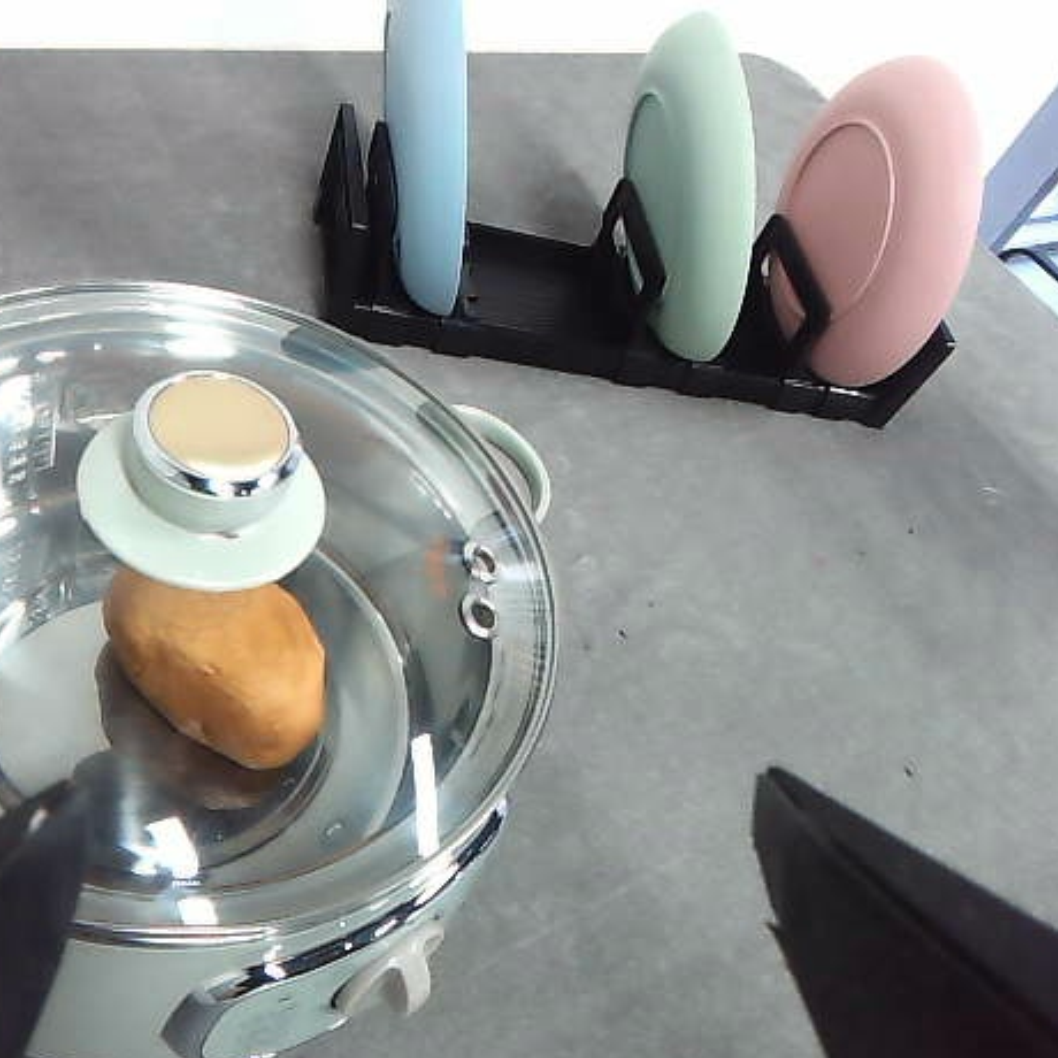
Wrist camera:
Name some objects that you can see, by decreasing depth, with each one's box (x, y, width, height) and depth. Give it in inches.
- black dish rack: [313, 103, 641, 325]; 27.7 in
- pink plate: [770, 57, 212, 329]; 24.1 in
- green plate: [623, 12, 134, 349]; 22.6 in
- blue plate: [384, 0, 83, 315]; 19.6 in

